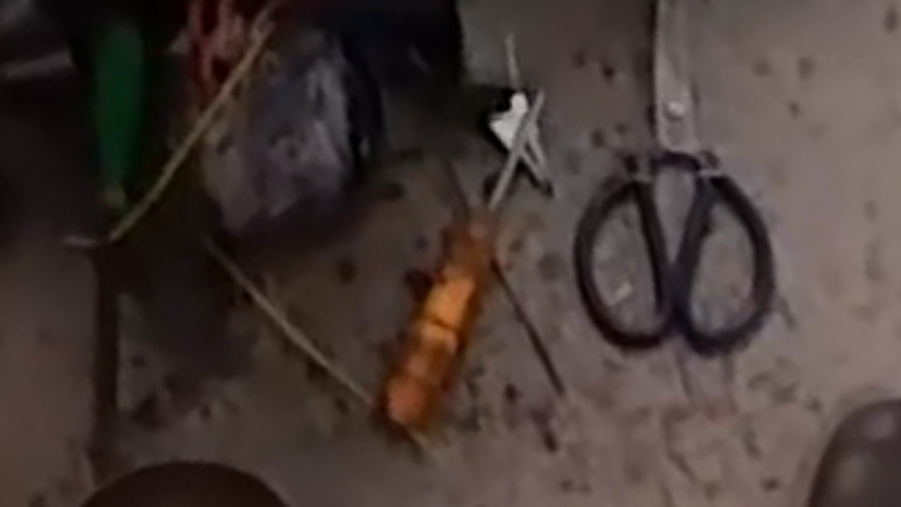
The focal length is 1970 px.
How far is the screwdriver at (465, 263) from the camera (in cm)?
100.6
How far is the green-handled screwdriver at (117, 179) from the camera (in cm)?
98.3
